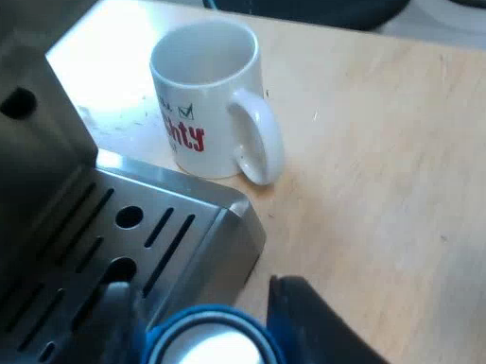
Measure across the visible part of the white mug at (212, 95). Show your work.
True size ~ 12.0 cm
Opposite edges: (195, 22), (232, 175)
Size in the image = sqrt((232 - 195)**2 + (175 - 22)**2) = 157 px
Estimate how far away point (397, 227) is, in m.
0.402
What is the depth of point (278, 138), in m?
0.388
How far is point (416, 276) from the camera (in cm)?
37.5
